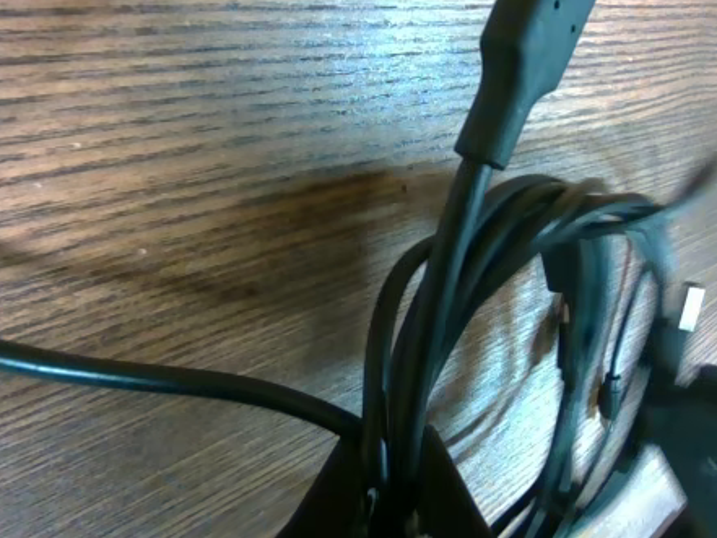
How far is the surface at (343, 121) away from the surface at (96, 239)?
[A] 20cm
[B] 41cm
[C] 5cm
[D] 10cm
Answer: [C]
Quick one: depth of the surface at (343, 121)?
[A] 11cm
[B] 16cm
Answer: [A]
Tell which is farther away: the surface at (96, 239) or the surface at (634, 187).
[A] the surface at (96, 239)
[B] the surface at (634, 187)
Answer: [B]
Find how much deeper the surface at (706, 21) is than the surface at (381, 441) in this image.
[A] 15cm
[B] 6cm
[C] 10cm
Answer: [C]
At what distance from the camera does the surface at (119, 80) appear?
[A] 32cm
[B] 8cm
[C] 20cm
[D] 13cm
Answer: [B]
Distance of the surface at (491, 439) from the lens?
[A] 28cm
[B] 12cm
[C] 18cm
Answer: [C]
